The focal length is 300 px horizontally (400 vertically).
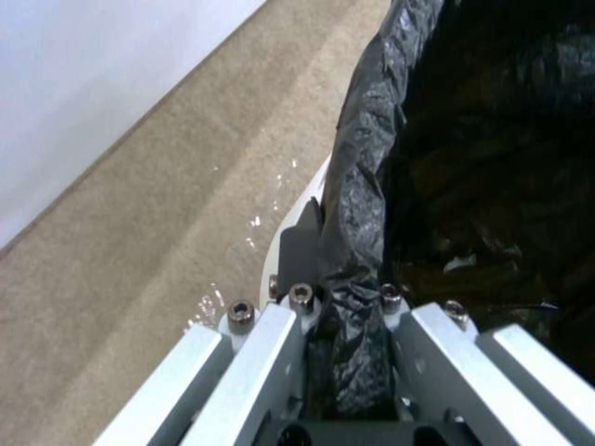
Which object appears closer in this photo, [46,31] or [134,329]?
[46,31]

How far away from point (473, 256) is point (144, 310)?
0.368 meters

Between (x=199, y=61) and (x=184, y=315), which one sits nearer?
(x=184, y=315)

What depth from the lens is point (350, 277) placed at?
3.61 inches

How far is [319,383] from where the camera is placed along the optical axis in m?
0.086

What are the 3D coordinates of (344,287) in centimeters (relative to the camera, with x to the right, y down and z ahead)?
(1.4, 1.5, 9.0)

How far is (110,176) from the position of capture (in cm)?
43.0

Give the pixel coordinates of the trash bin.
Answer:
[372, 161]

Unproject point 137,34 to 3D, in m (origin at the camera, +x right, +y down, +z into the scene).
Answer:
(-0.203, -0.178, 0.383)

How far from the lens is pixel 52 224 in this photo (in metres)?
0.386

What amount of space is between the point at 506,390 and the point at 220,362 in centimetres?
6.4

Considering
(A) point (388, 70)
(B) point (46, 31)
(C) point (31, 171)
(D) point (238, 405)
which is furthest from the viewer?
(C) point (31, 171)

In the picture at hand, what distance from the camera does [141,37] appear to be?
0.389m

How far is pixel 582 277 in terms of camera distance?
205 millimetres

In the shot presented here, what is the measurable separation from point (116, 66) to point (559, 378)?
457mm

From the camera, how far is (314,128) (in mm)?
578

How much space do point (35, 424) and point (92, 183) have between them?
22.4 centimetres

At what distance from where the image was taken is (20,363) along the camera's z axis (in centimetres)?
33.1
